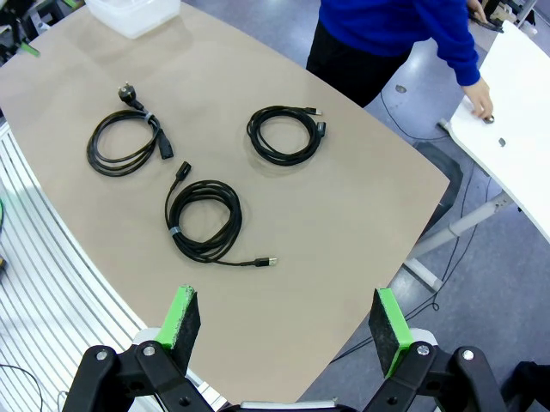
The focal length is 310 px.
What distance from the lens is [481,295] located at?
1.425 m

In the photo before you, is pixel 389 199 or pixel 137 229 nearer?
pixel 137 229

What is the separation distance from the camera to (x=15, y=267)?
1.893ft

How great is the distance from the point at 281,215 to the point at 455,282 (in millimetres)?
1355

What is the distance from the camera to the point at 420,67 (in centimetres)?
201.7

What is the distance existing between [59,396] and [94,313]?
22.5 centimetres

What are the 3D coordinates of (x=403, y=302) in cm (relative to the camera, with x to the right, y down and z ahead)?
(61.8, 43.7, 139.1)

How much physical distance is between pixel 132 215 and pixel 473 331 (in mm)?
1667

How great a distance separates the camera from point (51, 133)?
557mm

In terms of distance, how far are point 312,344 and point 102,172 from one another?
480mm

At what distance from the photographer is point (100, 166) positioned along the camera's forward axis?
53.2 centimetres

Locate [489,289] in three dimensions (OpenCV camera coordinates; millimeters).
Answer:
(1201, 435, 1439)

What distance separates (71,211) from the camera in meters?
0.500

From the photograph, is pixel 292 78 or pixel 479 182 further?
pixel 479 182

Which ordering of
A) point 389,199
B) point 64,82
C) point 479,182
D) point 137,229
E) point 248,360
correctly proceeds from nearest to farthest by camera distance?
point 248,360, point 137,229, point 389,199, point 64,82, point 479,182

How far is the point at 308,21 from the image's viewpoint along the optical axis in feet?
6.815

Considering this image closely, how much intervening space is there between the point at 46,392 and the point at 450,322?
1.670 meters

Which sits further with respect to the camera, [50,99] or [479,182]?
[479,182]

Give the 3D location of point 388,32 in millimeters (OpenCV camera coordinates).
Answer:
(282, -448, 656)

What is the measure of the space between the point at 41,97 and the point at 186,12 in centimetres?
45.4

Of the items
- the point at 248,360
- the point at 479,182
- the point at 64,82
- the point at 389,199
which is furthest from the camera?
the point at 479,182

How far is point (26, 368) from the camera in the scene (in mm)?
494

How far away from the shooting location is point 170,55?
0.658 metres
